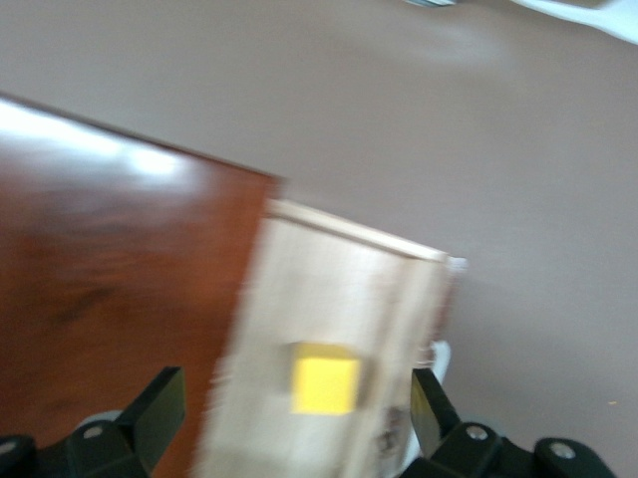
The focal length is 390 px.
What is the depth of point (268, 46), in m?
0.497
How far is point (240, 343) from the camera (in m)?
0.380
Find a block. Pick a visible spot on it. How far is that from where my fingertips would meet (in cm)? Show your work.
Where the fingertips would meet: at (297, 389), depth ≈ 16.4 cm
Block: at (324, 384), depth ≈ 35.5 cm
Ahead = object depth - fingertip depth = 35.5 - 16.4 = 19.1 cm
Right of the fingertips ≈ 1.2 cm
Down from the fingertips ≈ 6.8 cm
Distance = √(ahead² + right² + down²) = √(19.1² + 1.2² + 6.8²) = 20.3 cm
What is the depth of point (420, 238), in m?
0.514
